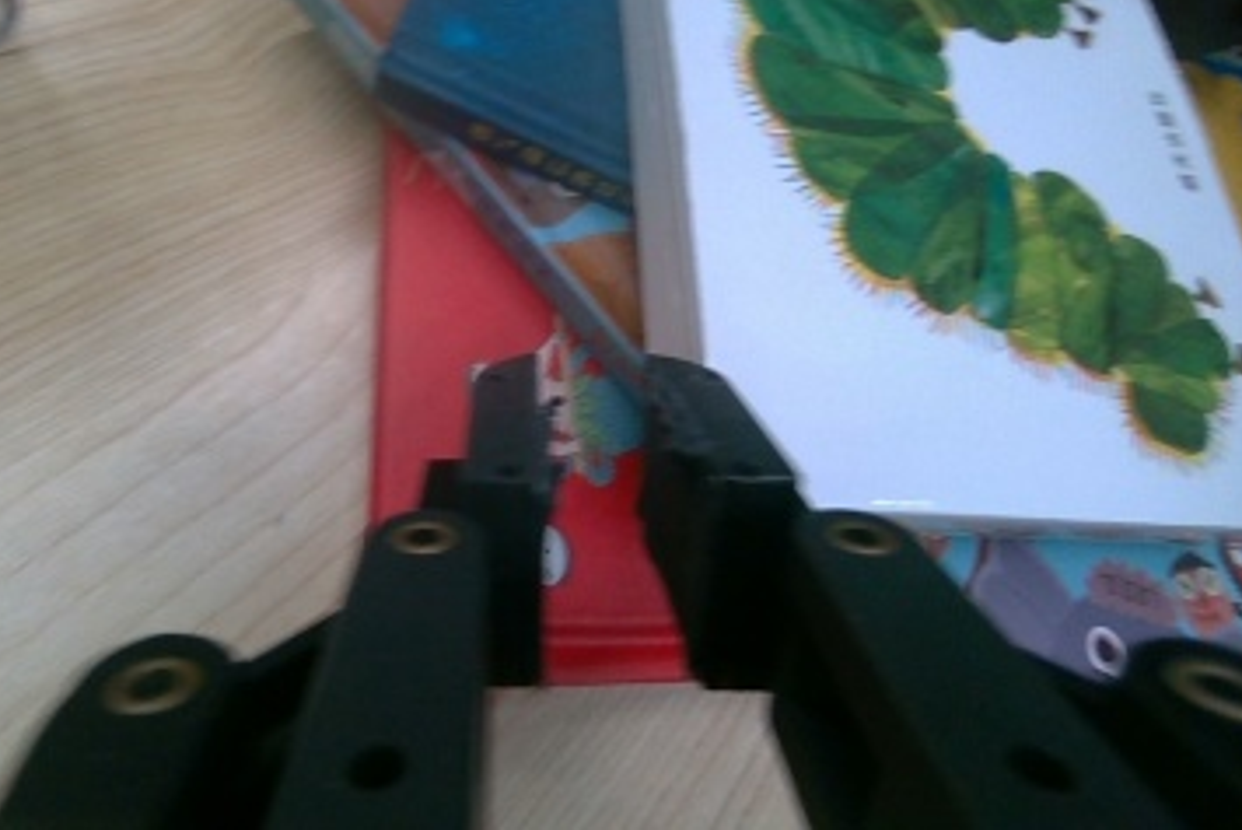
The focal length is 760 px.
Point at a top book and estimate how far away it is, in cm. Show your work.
Location: (498, 68)
Endpoints: (386, 99), (624, 99)
Size in pixels = 624 - 386 = 238 px
Actual size ≈ 4.3 cm
Distance = focal length · actual size / size in pixels = 760 · 4.3 / 238 = 13.7 cm
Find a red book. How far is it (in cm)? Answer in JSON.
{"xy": [470, 316], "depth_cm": 13.5}
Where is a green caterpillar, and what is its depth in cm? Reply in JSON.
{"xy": [984, 236], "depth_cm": 11.8}
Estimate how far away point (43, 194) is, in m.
0.131
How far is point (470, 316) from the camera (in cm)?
13.5
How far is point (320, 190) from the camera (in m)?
0.147
